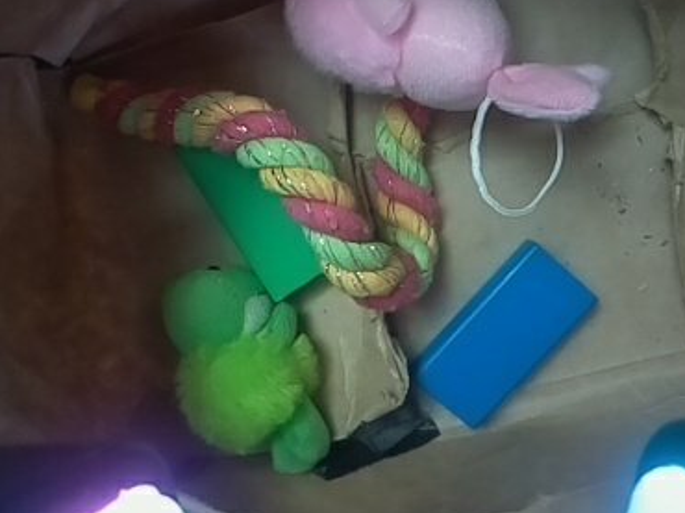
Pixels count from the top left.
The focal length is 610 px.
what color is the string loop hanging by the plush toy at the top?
the string loop is white.
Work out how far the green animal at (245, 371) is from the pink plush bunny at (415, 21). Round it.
11 cm
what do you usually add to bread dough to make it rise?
yeast
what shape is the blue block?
it's a rectangular block.
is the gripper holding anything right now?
no, nothing
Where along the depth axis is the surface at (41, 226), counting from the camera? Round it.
20 cm
